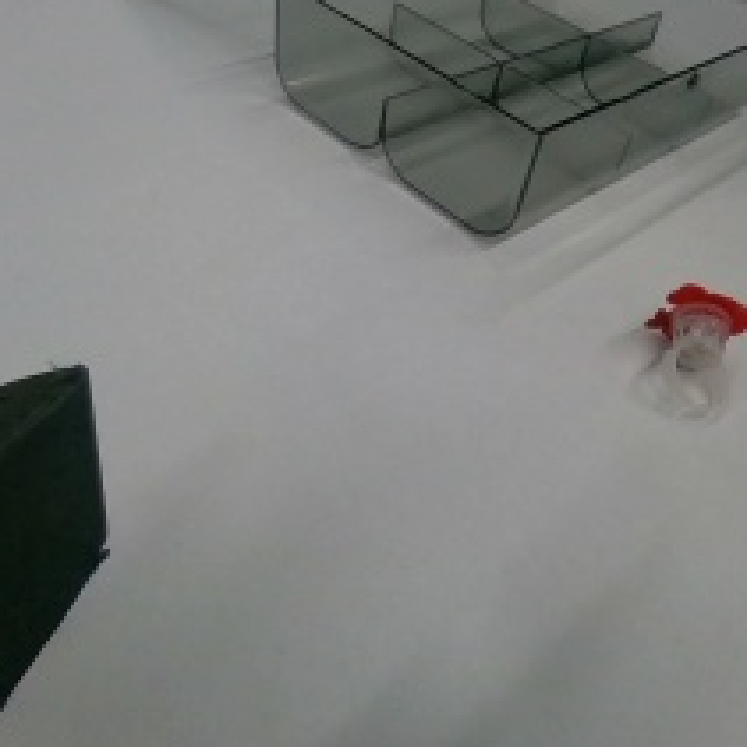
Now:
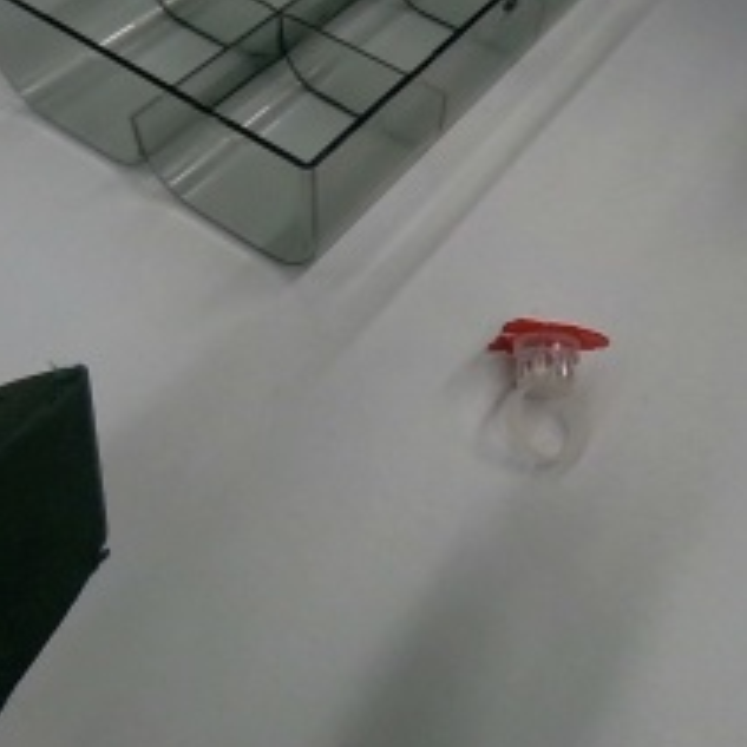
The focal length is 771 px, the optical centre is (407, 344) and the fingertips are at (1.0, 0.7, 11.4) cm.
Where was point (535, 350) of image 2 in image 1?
[694, 318]
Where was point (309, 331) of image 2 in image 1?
[496, 284]
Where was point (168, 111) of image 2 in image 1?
[421, 103]
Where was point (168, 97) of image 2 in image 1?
[430, 79]
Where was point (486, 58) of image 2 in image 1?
[650, 140]
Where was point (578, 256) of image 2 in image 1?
[723, 283]
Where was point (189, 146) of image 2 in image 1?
[424, 139]
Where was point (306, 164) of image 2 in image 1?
[537, 131]
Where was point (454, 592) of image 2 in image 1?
[592, 511]
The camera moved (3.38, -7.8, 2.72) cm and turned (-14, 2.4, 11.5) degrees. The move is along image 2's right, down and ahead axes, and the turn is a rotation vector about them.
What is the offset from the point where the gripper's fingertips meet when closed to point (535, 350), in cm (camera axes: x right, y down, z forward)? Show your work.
In image 1: (694, 318)
Lens distortion: small
With the camera's turn undone = (694, 318) rotated by (14, -2.4, -11.5) degrees = (640, 70)
Parallax in y = 70 - 350 = -280 px
Pixels from centre = 70 - 344 = -274 px
Depth = (focal length * move down - pixels from centre * move ahead) / parallax = (771 * (-7.8) - (-274) * 2.72) / (-280) = (-6013.8 - (-745.28)) / (-280) = -5268.52 / (-280) = 18.8 cm
Right of the camera = (x - centre x) * depth / focal length = (535 - 407) * 18.8 / 771 = 3.1 cm
Down from the camera = (y - centre y) * depth / focal length = (350 - 344) * 18.8 / 771 = 0.1 cm
From the fingertips = (right, down, depth) - fingertips = (3.1, 0.1, 18.8) - (1.0, 0.7, 11.4) = (2.1, -0.6, 7.4) cm
Would the fingertips close on that exact spot? no
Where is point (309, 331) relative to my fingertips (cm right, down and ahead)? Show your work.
In image 1: (496, 284)
Lens distortion: small
With the camera's turn undone = (496, 284) rotated by (14, -2.4, -11.5) degrees = (433, 74)
Parallax in y = 74 - 331 = -257 px
Pixels from centre = 74 - 344 = -270 px
Depth = (focal length * move down - pixels from centre * move ahead) / parallax = (771 * (-7.8) - (-270) * 2.72) / (-257) = (-6013.8 - (-734.4)) / (-257) = -5279.4 / (-257) = 20.5 cm
Right of the camera = (x - centre x) * depth / focal length = (309 - 407) * 20.5 / 771 = -2.6 cm
Down from the camera = (y - centre y) * depth / focal length = (331 - 344) * 20.5 / 771 = -0.3 cm
From the fingertips = (right, down, depth) - fingertips = (-2.6, -0.3, 20.5) - (1.0, 0.7, 11.4) = (-3.6, -1.0, 9.1) cm
Would the fingertips close on that exact spot? no
